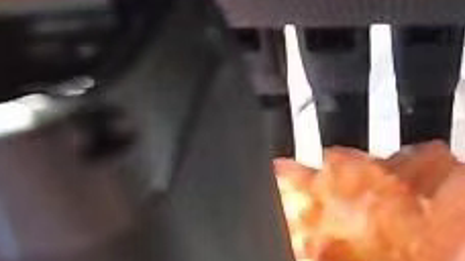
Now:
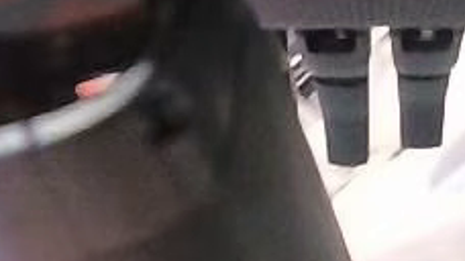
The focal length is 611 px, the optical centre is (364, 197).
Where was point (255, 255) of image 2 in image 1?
on the gripper
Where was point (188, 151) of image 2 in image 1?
on the gripper
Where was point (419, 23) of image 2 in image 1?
on the gripper
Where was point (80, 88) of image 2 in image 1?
moved
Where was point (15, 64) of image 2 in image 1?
on the gripper
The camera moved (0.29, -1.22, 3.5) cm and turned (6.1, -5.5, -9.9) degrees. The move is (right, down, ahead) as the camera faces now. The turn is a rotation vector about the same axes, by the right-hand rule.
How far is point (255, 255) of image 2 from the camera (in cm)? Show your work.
Same point in image 1: it moves with the camera, so can't triangulate
Estimated depth ≈ 6.5 cm
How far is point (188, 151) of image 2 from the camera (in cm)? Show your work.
Same point in image 1: it moves with the camera, so can't triangulate
Estimated depth ≈ 5.6 cm
